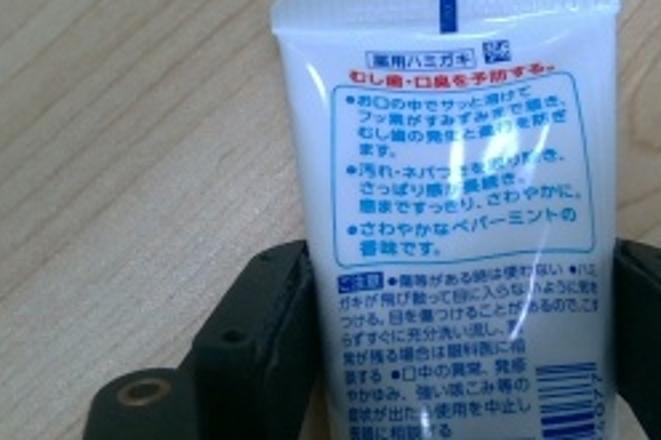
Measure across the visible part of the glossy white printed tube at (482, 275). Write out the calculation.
Real span ≈ 4.3 cm
Edges: (315, 275), (611, 275)
Span in pixels = 611 - 315 = 296 px
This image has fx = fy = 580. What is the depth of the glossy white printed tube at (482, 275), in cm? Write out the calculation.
Distance = focal length * real span / span in pixels = 580 * 4.3 / 296 = 8.4 cm
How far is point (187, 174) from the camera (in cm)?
10.9
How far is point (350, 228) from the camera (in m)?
0.082
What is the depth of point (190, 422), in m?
0.062
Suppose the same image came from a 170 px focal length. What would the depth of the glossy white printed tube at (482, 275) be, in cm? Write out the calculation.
Distance = focal length * real span / span in pixels = 170 * 4.3 / 296 = 2.5 cm
